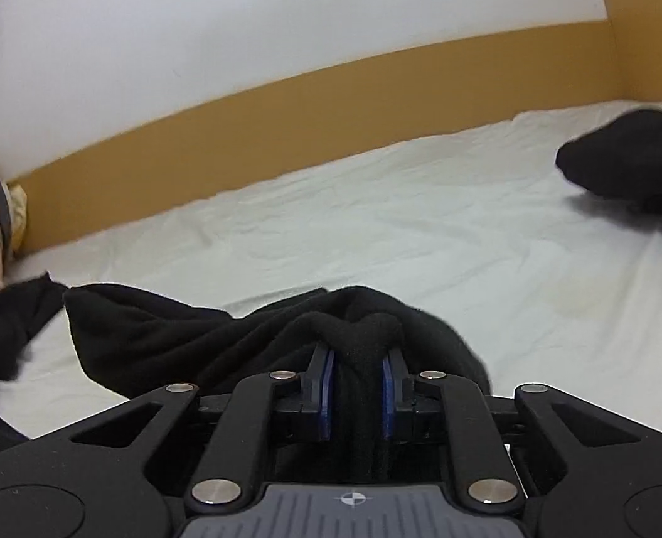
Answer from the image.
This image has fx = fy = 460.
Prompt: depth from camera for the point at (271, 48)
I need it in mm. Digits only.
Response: 989

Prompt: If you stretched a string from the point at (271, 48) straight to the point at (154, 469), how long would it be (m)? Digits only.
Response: 1.075

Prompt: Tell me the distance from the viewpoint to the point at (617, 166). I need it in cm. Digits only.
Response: 38.4

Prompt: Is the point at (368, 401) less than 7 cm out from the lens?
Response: No.

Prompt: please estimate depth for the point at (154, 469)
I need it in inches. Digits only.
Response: 2.6

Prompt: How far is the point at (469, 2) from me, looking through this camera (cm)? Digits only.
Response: 99.1

